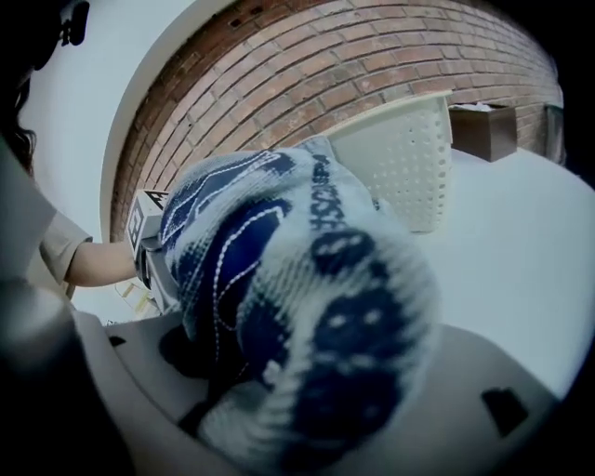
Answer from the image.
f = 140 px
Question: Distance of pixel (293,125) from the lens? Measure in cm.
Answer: 35.0 cm

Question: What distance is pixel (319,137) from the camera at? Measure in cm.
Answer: 31.6 cm

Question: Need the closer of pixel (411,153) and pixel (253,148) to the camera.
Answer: Pixel (411,153)

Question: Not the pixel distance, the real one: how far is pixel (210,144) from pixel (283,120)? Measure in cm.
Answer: 25.6 cm

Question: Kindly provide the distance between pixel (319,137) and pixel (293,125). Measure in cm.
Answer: 10.2 cm

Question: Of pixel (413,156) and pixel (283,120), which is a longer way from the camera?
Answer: Pixel (283,120)

